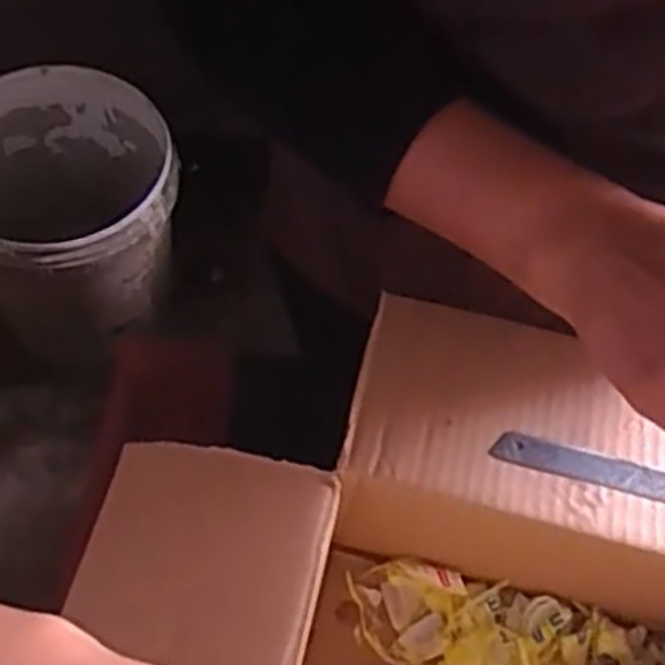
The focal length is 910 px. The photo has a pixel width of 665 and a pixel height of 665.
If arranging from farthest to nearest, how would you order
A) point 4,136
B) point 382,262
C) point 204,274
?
point 204,274, point 4,136, point 382,262

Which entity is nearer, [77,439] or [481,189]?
[481,189]

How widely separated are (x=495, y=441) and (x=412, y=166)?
0.575ft

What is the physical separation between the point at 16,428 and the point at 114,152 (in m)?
0.42

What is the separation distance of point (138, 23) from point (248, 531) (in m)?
1.10

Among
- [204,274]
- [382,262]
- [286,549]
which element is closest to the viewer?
[286,549]

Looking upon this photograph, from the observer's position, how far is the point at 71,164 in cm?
128.8

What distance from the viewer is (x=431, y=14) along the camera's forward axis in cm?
119.4

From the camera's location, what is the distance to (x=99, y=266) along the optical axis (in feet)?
3.57

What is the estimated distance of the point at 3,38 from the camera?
1.51 metres

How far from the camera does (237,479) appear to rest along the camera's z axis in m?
0.48

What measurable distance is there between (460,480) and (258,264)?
910 mm

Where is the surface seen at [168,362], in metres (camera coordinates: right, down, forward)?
(-0.124, 0.023, 0.682)

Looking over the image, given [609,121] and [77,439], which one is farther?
[77,439]

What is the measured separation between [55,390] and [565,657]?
955mm

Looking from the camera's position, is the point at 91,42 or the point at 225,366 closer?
the point at 225,366

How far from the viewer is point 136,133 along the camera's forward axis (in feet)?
4.09

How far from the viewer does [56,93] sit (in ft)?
3.91

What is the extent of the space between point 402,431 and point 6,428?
0.97m

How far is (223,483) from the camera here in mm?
481

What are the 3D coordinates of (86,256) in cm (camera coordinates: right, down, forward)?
(-29.3, -9.0, 107.1)

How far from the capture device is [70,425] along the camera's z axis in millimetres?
1321

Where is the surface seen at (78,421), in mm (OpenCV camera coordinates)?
(-371, 130, 1323)
